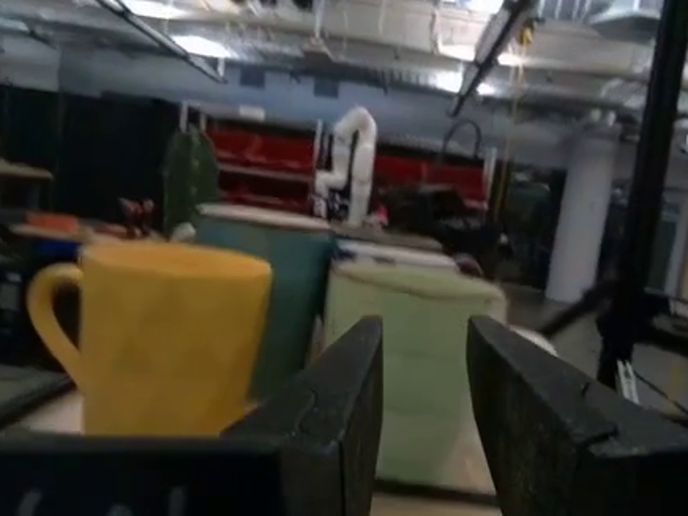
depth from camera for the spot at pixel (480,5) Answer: 3.40 meters
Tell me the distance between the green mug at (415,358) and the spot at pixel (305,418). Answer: 0.16 meters
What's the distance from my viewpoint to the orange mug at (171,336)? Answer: 0.22 meters
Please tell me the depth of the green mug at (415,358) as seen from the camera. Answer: 0.22 meters
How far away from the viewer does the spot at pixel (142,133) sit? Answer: 4.32 meters
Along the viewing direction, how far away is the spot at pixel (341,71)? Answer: 4.61 meters
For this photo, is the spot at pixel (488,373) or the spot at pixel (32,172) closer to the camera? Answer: the spot at pixel (488,373)
